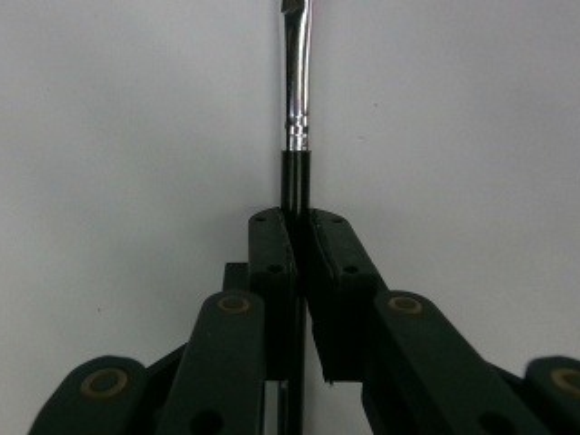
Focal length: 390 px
Question: How far off is the point at (345,124) from whoever took this picture (centimetres)?
Answer: 10.8 cm

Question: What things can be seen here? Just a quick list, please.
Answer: Black gripper, slim brush, plain grey surface

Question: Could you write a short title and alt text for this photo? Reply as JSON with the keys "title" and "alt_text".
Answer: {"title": "Brush in a Gripper", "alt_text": "A black gripper holding a thin brush with a black handle and a shiny silver ferrule against a plain pale grey surface."}

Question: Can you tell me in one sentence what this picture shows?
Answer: A dark two-fingered gripper is closed around the black handle of a slim brush with a shiny metal collar, in front of a plain pale grey surface.

Question: Estimate the distance between the camera and the makeup brush @ (294,100). Give it in centimetres.
Answer: 10.4 cm

Question: What depth would a depth sensor at the camera report for the point at (405,312) (centimetres)?
Answer: 6.8 cm

